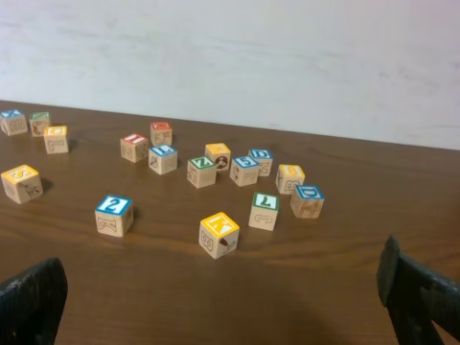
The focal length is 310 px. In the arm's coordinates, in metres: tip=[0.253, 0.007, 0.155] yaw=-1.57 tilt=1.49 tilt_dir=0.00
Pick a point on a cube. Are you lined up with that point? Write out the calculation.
Cube: at (114, 209)
Spot straight below the gripper: below the image
Gap right in the image ≈ -0.102 m
Gap up in the image ≈ 0.196 m
Image right, in the arm's axes = (cos(yaw), sin(yaw)) = (cos(-1.57), sin(-1.57)) = (0.001, -1.000)
Image up, in the arm's axes = (-sin(yaw), cos(yaw)) = (1.000, 0.001)
Move = gap right * image right + gap up * image up = -0.102 * (0.001, -1.000) + 0.196 * (1.000, 0.001) = (0.196, 0.102) m
Target = tip + move = (0.253, 0.007) + (0.196, 0.102) = (0.449, 0.109) m
Distance to move = sqrt(0.196^2 + 0.102^2) = 0.221 m
Lined up (within 0.02 m)? 0.221 >= 0.02, so no
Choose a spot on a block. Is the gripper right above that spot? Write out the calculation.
Block: at (218, 229)
Spot straight below the gripper: below the image
Gap right in the image ≈ 0.007 m
Gap up in the image ≈ 0.180 m
Image right, in the arm's axes = (cos(yaw), sin(yaw)) = (cos(-1.57), sin(-1.57)) = (0.001, -1.000)
Image up, in the arm's axes = (-sin(yaw), cos(yaw)) = (1.000, 0.001)
Move = gap right * image right + gap up * image up = 0.007 * (0.001, -1.000) + 0.180 * (1.000, 0.001) = (0.180, -0.007) m
Target = tip + move = (0.253, 0.007) + (0.180, -0.007) = (0.433, 0.000) m
Distance to move = sqrt(0.180^2 + (-0.007)^2) = 0.180 m
Lined up (within 0.02 m)? 0.180 >= 0.02, so no
